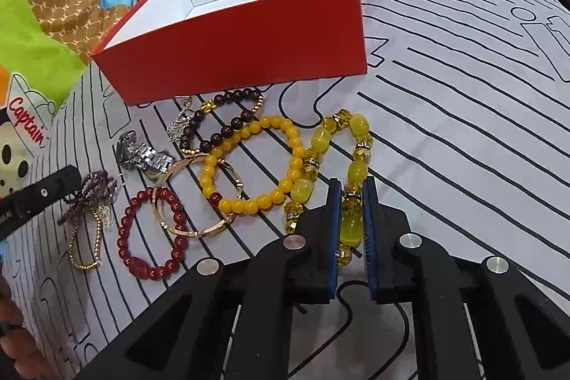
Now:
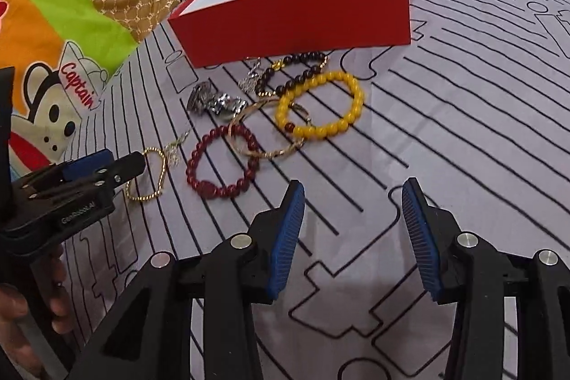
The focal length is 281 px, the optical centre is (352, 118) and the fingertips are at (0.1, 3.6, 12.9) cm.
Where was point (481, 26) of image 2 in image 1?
[457, 43]
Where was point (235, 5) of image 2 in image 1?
[167, 32]
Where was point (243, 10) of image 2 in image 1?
[176, 36]
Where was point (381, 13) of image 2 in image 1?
[330, 35]
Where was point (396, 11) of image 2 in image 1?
[347, 31]
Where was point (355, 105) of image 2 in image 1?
[294, 167]
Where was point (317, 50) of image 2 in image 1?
[254, 85]
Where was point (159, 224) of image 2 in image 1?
[102, 299]
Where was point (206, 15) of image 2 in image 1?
[132, 46]
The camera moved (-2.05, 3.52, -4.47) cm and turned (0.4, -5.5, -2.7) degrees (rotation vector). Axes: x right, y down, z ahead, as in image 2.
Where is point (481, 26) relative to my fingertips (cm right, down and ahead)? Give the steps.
Match in image 1: (457, 43)
Lens distortion: too large to triangulate
Depth by eye ≈ 23.5 cm
Right of the camera ≈ 12.2 cm
Down from the camera ≈ -8.7 cm
Offset = (right, down, depth) - fingertips = (12.2, -8.7, 23.5) - (0.1, 3.6, 12.9) = (12.1, -12.3, 10.6) cm
Between the fingers? no
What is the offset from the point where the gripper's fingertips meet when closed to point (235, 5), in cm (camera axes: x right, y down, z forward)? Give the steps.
Match in image 1: (167, 32)
Lens distortion: too large to triangulate
Depth by eye ≈ 20.8 cm
Right of the camera ≈ -9.8 cm
Down from the camera ≈ -9.5 cm
Offset = (right, down, depth) - fingertips = (-9.8, -9.5, 20.8) - (0.1, 3.6, 12.9) = (-9.9, -13.1, 7.9) cm
Between the fingers? no
